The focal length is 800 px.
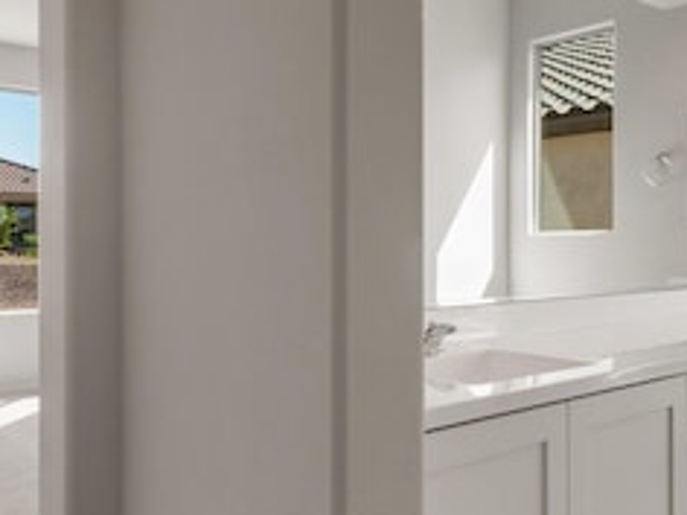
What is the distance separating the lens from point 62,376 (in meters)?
1.58

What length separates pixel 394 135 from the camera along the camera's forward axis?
1127 millimetres

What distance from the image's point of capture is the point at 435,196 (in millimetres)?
2424

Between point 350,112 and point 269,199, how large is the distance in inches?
8.1

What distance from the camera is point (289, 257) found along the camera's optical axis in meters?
1.17

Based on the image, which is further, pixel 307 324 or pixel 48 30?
pixel 48 30

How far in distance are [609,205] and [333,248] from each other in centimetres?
207

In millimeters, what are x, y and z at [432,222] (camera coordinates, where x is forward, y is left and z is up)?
(2398, -271, 107)

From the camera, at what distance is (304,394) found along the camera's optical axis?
3.75 ft

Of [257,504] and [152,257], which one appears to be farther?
[152,257]

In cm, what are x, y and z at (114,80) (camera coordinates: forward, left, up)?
(161, 45, 36)

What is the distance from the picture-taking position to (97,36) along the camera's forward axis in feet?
5.22

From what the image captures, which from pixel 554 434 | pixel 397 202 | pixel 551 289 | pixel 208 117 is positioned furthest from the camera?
pixel 551 289

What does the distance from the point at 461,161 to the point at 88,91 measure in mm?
1269

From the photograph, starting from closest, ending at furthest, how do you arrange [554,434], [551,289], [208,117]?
[208,117] → [554,434] → [551,289]

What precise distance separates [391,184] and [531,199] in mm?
1650

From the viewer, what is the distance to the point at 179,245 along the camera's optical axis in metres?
1.42

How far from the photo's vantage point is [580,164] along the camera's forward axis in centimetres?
283

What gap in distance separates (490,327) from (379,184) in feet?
4.70

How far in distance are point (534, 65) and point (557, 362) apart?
118 centimetres

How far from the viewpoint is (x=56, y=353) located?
1.60m

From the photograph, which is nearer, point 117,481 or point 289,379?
point 289,379

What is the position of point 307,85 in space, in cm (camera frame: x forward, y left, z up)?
(113, 5, 24)
